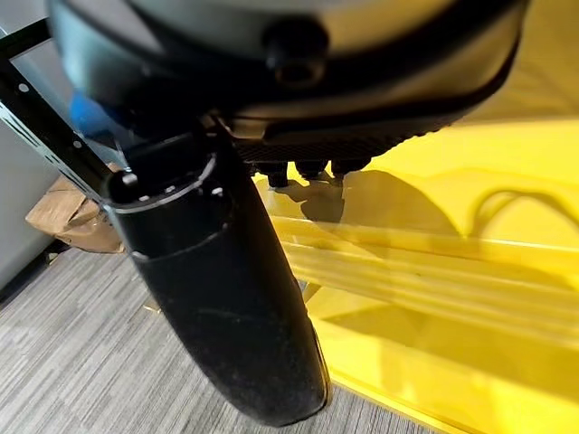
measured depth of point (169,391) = 0.848 m
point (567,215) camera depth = 0.161 m
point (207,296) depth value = 0.065 m
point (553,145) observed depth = 0.185 m
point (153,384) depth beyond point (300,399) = 0.797 m
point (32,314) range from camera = 1.393 m
